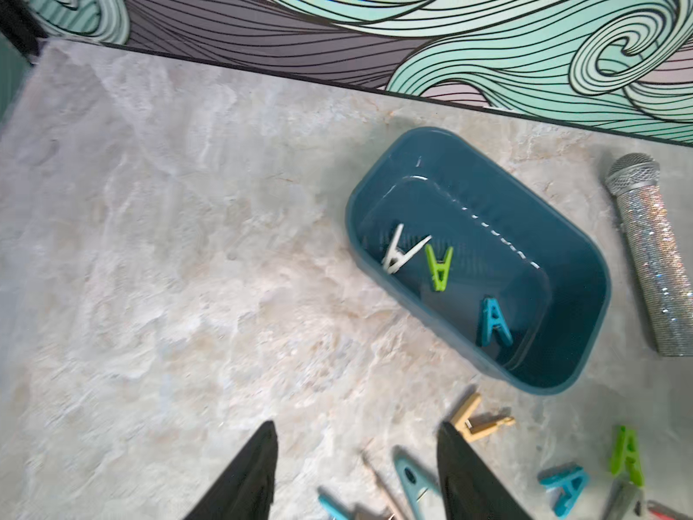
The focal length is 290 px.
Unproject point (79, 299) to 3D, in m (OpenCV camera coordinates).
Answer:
(-0.244, 0.034, 0.275)

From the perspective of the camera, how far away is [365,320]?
29.5 cm

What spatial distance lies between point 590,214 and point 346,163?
12.57 inches

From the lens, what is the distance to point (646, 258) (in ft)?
1.074

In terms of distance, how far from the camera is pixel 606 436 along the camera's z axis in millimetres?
284

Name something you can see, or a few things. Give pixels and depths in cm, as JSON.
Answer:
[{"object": "box", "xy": [577, 288], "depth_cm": 28.9}]

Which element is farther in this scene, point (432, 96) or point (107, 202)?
point (432, 96)

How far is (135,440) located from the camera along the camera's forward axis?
0.809 feet

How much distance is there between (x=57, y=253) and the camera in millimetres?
285

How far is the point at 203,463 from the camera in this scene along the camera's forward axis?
24.6 cm

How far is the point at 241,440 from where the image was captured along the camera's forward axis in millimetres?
253

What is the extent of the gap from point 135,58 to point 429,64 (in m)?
0.361

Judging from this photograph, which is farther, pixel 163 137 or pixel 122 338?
pixel 163 137

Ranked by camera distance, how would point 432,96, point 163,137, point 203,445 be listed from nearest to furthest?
1. point 203,445
2. point 163,137
3. point 432,96

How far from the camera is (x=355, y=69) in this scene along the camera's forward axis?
0.387m

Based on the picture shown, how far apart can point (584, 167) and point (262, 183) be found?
1.386ft

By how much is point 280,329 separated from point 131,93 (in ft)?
1.019

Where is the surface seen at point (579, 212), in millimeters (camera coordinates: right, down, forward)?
(299, -57, 362)
